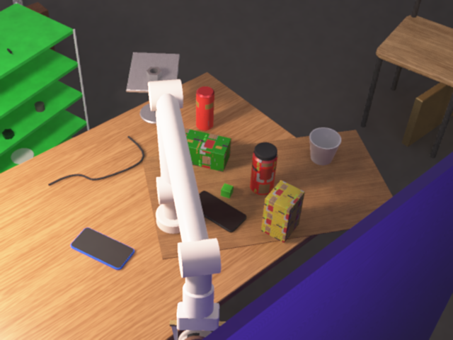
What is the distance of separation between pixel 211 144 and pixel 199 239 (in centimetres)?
59.8

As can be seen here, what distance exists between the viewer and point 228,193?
1.759m

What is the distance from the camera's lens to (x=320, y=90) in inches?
139.86

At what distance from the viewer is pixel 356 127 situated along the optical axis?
334.9 cm

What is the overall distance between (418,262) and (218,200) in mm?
614

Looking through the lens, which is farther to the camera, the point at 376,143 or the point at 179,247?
the point at 376,143

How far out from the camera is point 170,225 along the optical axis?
165.6 centimetres

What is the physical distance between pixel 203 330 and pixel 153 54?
3.091ft

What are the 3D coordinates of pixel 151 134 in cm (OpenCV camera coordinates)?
(-22.3, -10.7, 194.8)

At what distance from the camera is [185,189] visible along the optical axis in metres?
1.339

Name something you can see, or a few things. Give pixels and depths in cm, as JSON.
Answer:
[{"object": "can", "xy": [204, 108], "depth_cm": 190.0}]

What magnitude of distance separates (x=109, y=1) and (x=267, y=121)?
243.4cm

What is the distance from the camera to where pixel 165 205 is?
1.636 metres

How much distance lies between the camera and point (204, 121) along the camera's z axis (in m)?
1.937

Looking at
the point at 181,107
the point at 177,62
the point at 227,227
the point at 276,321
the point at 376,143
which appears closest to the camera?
the point at 276,321

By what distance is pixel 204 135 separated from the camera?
1848 millimetres

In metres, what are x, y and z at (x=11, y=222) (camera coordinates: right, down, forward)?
(-0.557, 0.137, 1.687)

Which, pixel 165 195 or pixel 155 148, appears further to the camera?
pixel 155 148
